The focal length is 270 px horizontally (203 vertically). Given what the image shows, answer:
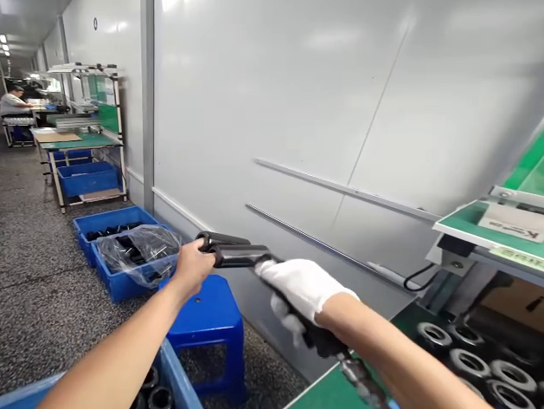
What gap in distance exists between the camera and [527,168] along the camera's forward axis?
63.5 cm

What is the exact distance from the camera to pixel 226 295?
1.135m

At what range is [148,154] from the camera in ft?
6.217

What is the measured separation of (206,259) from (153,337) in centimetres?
17.2

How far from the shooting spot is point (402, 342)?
28.7 cm

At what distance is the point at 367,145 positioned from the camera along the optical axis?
859 mm

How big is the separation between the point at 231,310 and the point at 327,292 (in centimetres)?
84.9

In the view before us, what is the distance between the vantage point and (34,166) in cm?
340.5

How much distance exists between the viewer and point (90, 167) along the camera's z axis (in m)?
2.455

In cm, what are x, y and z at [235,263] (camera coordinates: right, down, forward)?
(-7.3, 14.3, 53.5)

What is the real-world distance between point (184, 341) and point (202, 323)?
9.3 cm

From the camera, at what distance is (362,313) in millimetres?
307

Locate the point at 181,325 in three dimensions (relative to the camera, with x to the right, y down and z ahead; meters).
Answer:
(-0.332, 0.566, 1.010)

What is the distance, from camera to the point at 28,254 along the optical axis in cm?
179.2

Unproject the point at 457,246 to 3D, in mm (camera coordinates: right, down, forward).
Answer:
(290, 82, 560)

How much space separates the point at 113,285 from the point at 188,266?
4.486ft
